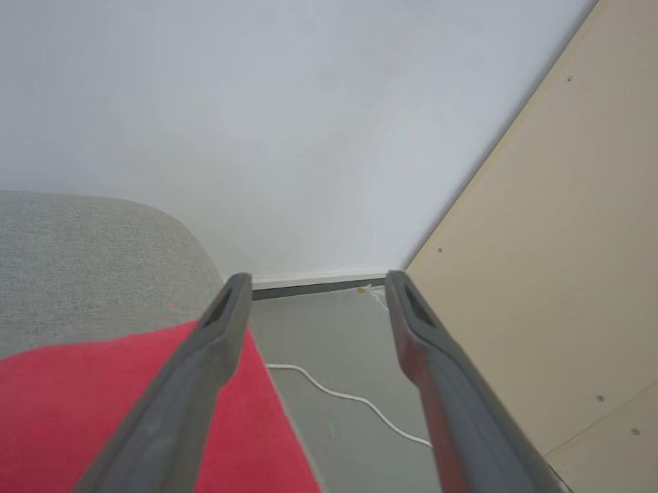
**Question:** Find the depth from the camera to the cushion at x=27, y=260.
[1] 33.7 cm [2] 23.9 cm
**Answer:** 2

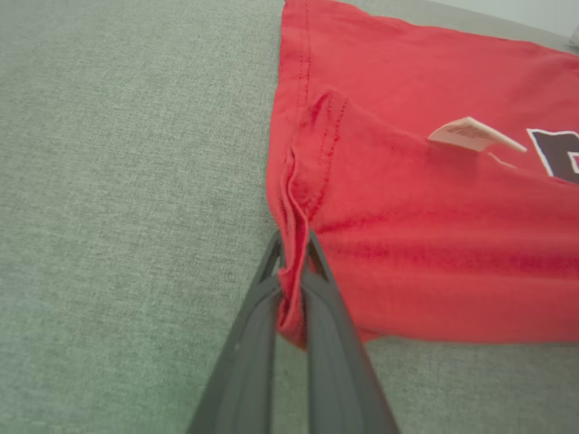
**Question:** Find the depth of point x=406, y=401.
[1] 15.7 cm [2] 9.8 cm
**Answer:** 2

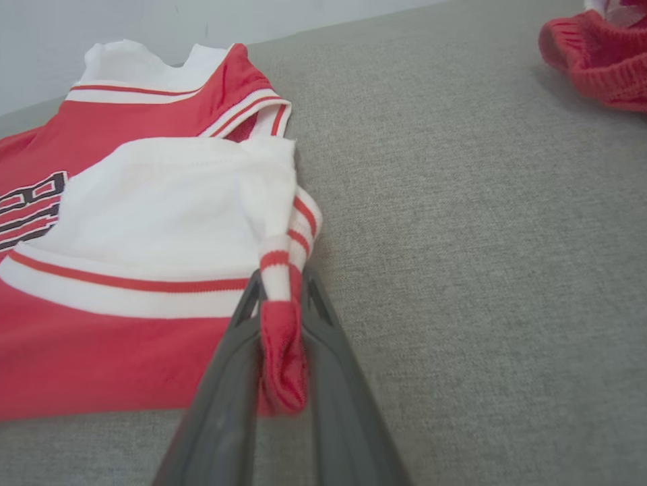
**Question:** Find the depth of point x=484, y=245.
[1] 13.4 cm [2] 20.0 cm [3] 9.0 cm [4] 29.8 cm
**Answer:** 1

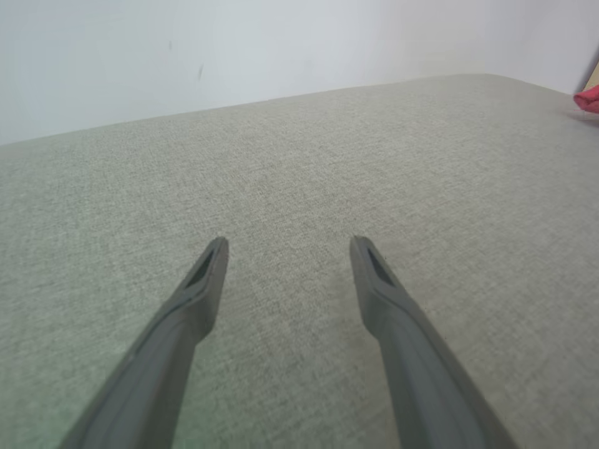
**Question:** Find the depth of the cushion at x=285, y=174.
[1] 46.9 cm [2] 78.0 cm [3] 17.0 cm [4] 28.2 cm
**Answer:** 3

